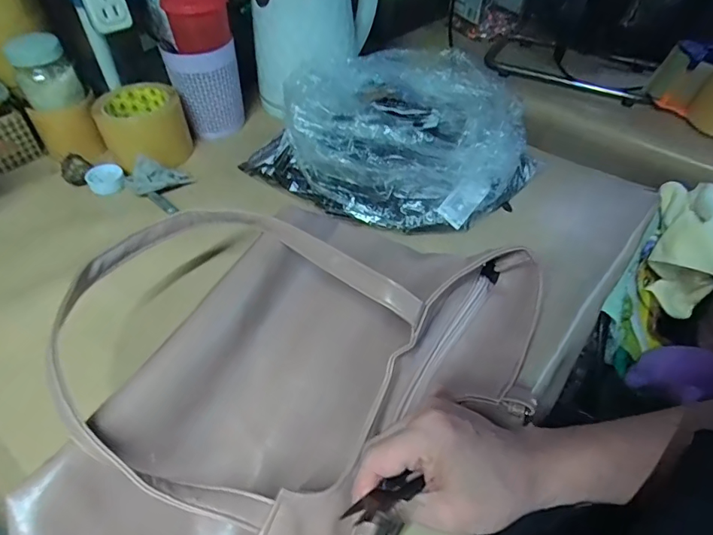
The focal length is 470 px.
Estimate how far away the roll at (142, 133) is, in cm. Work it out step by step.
Edge pixels: (97, 127), (189, 127)
Actual span ≈ 11.6 cm
Span in pixels = 189 - 97 = 92 px
Distance from the camera = focal length × actual span / span in pixels = 470 × 11.6 / 92 = 59.3 cm
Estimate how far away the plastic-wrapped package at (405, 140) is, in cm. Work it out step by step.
Edge pixels: (239, 166), (534, 174)
Actual span ≈ 34.0 cm
Span in pixels = √((534 - 239)² + (174 - 166)²) = 295 px
Distance from the camera = focal length × actual span / span in pixels = 470 × 34.0 / 295 = 54.2 cm
